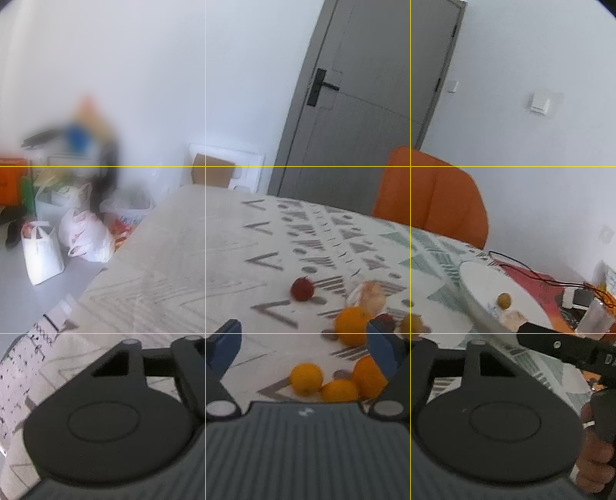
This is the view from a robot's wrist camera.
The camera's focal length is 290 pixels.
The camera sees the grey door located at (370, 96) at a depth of 148 centimetres.
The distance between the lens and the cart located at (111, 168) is 139 centimetres.
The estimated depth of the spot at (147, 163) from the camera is 137 centimetres.
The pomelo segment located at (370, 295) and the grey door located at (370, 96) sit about 157 centimetres from each other.
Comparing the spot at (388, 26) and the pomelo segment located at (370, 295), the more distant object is the spot at (388, 26).
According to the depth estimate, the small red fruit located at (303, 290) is 29 centimetres from the camera.
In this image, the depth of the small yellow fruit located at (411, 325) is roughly 28 centimetres.
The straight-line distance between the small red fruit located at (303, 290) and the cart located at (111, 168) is 171 centimetres.
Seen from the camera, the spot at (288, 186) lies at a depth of 172 centimetres.
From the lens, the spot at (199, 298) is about 25 centimetres away.
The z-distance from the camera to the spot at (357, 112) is 153 centimetres.
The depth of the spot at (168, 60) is 118 centimetres.
